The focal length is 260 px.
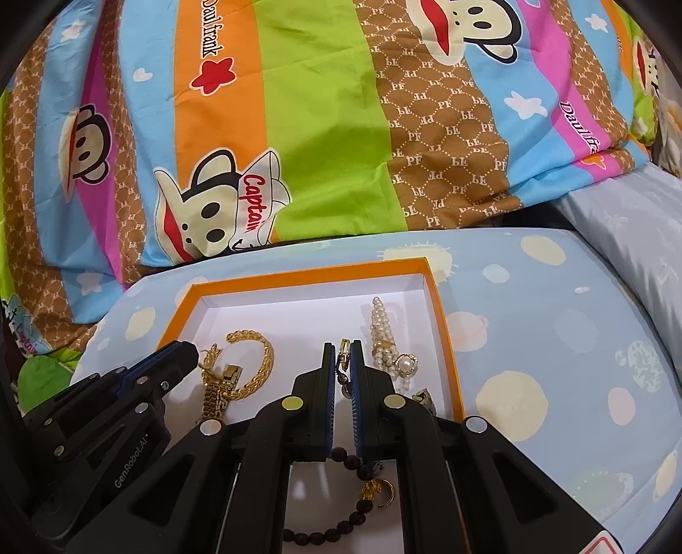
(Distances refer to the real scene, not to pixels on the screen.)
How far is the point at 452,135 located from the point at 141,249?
481 millimetres

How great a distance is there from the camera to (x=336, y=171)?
292 millimetres

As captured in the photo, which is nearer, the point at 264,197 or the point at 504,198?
the point at 504,198

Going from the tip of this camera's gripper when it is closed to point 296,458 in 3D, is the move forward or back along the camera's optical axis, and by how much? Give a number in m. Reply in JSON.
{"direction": "back", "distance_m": 0.066}

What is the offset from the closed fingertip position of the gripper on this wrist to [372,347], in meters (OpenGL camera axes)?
(0.018, -0.003, -0.040)

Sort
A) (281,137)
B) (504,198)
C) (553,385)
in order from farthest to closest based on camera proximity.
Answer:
(281,137) → (504,198) → (553,385)

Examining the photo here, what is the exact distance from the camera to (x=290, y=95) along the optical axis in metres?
0.263

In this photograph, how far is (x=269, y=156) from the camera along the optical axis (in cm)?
28.4

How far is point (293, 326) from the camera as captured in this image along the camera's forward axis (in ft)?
0.653

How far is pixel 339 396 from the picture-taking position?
0.149m

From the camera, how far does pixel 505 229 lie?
0.247 meters

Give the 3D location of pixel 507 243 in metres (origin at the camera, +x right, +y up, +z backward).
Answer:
(0.165, 0.043, -0.225)

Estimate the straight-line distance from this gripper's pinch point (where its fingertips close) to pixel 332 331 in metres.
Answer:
0.061

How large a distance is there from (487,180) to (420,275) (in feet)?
0.525

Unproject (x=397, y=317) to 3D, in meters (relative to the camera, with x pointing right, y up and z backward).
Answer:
(0.039, -0.022, -0.186)

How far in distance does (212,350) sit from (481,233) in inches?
10.93

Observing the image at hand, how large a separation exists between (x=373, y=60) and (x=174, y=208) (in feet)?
1.062

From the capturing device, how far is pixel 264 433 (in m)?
0.061

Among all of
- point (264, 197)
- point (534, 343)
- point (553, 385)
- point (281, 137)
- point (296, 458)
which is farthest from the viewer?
point (264, 197)

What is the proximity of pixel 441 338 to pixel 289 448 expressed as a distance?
0.366 feet

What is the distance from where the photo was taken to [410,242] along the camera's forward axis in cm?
25.4

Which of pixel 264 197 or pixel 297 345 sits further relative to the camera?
pixel 264 197

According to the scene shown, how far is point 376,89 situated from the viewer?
26.0 cm

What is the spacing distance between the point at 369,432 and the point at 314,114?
318mm

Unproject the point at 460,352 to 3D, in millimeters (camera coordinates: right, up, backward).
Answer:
(77, -43, -156)

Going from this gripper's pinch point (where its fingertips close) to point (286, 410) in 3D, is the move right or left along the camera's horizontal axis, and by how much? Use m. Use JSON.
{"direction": "left", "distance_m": 0.018}

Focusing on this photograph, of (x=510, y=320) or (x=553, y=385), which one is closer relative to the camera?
(x=553, y=385)
